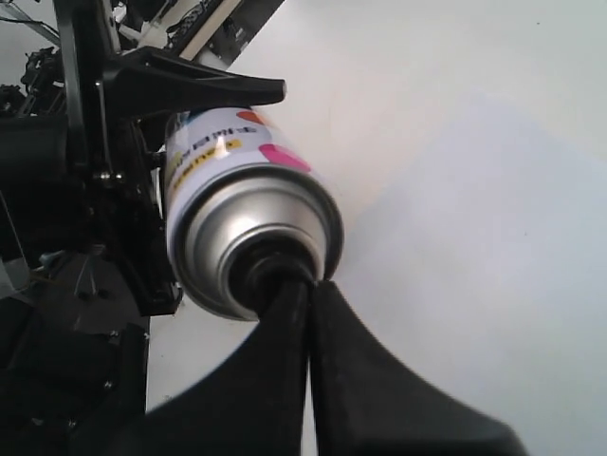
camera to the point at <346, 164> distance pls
The point at <346, 164> is at a depth of 0.435m.
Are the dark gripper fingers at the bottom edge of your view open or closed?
They look closed, with their tips nearly touching.
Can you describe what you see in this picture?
A shiny can with a colourful label is next to black robotic gripper parts on the left, with two dark fingers reaching up from the bottom and a plain pale surface behind them.
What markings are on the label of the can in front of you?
The white label has lettering and colourful spots on it.
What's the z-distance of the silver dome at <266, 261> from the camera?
The range from the camera to the silver dome at <266, 261> is 0.128m.
